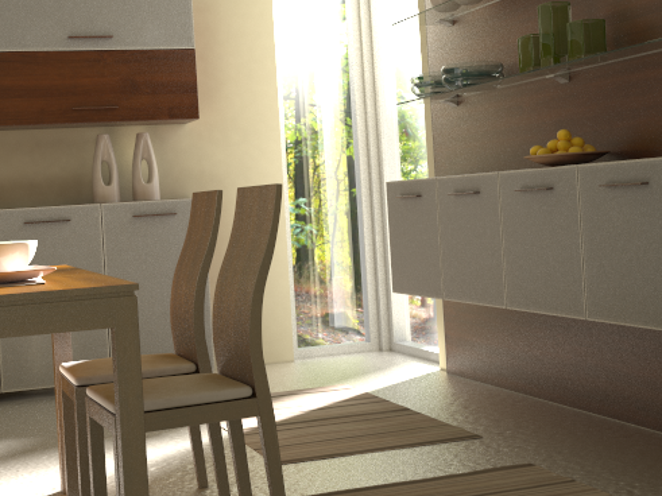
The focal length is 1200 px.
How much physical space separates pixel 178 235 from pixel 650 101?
3.01m

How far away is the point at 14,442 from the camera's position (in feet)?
17.0

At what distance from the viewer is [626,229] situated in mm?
4088

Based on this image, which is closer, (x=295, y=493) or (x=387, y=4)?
(x=295, y=493)

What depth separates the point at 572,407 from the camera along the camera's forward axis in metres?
5.19

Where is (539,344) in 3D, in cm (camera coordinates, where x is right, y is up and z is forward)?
(94, -43, 541)

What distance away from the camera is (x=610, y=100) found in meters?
4.73

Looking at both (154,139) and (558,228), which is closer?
(558,228)

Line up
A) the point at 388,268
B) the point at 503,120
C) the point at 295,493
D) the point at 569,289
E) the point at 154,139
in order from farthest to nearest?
the point at 388,268, the point at 154,139, the point at 503,120, the point at 569,289, the point at 295,493

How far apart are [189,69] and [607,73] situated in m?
2.70

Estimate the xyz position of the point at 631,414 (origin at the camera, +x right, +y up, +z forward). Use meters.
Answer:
(1.19, -0.66, 4.76)

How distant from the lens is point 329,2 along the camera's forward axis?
7390 millimetres

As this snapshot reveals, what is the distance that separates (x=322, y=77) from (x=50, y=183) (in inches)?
71.1

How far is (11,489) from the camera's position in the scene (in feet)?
14.1

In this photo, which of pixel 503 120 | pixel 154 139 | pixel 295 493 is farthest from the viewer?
pixel 154 139

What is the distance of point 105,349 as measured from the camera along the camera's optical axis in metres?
6.51

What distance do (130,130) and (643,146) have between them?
333 centimetres

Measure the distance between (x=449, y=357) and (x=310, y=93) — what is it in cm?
199

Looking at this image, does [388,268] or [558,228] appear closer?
[558,228]

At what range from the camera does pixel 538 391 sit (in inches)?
215

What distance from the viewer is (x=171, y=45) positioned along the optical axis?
6.60 m

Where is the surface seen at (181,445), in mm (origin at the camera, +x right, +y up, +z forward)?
(-610, -803, 4906)

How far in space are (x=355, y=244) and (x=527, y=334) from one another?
214cm
